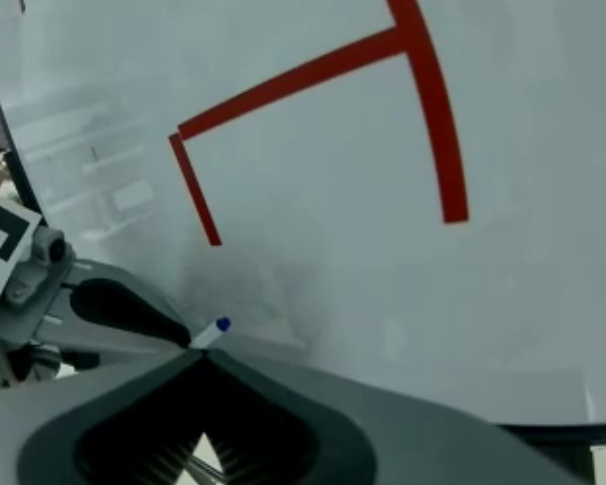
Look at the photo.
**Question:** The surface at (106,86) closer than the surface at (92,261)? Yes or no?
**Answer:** Yes.

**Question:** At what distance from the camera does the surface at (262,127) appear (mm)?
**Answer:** 140mm.

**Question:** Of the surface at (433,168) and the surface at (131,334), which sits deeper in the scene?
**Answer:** The surface at (131,334) is further away.

